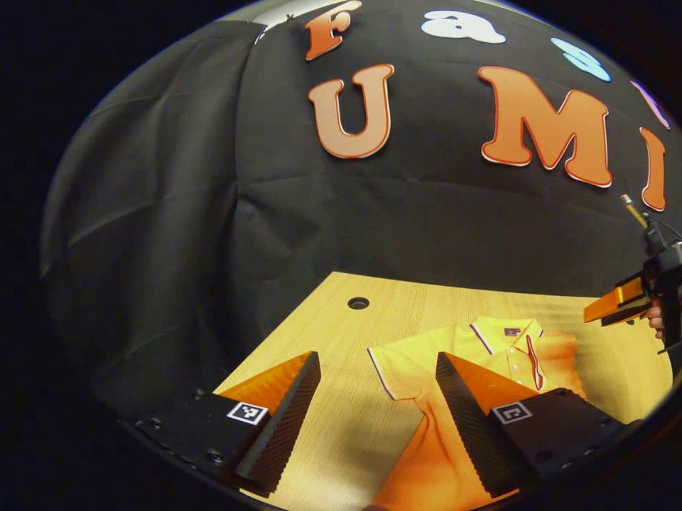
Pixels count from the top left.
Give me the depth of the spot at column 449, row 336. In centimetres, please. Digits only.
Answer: 40.7
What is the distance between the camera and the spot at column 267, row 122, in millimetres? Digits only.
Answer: 583
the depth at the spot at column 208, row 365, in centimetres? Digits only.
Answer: 56.7
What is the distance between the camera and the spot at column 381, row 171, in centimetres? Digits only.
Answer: 53.1
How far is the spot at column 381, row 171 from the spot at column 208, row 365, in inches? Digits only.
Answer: 33.0
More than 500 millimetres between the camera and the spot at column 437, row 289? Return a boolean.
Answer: true
